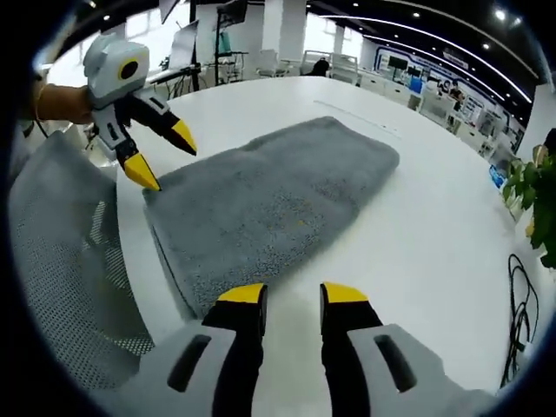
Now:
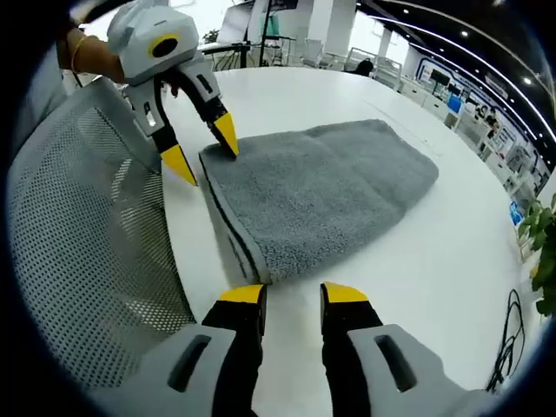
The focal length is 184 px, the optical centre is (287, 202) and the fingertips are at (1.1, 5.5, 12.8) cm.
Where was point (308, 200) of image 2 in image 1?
[240, 220]
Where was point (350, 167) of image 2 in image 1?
[290, 174]
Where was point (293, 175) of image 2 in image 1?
[224, 197]
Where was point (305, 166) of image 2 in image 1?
[238, 184]
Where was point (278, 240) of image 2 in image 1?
[204, 274]
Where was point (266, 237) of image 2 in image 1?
[194, 272]
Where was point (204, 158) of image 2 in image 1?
[145, 196]
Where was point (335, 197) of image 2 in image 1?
[270, 211]
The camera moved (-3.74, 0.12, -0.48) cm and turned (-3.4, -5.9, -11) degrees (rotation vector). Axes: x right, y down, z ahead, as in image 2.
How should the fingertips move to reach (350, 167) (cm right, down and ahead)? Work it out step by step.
Same point in image 1: (290, 174)
Lens distortion: too large to triangulate
Depth ~ 22.8 cm
Right of the camera ~ 8.3 cm
Down from the camera ~ -4.6 cm
Offset = (right, down, depth) - fingertips = (8.3, -4.6, 22.8) - (1.1, 5.5, 12.8) = (7.2, -10.1, 10.0) cm
Would the fingertips close on that exact spot? no
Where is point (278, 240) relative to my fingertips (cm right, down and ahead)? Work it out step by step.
Same point in image 1: (204, 274)
Lens distortion: too large to triangulate
Depth ~ 13.9 cm
Right of the camera = (x - centre x) * depth / focal length = (278 - 287) * 13.9 / 184 = -0.7 cm
Down from the camera = (y - centre y) * depth / focal length = (240 - 202) * 13.9 / 184 = 2.9 cm
Offset = (right, down, depth) - fingertips = (-0.7, 2.9, 13.9) - (1.1, 5.5, 12.8) = (-1.8, -2.6, 1.1) cm
Would the fingertips close on that exact spot? no
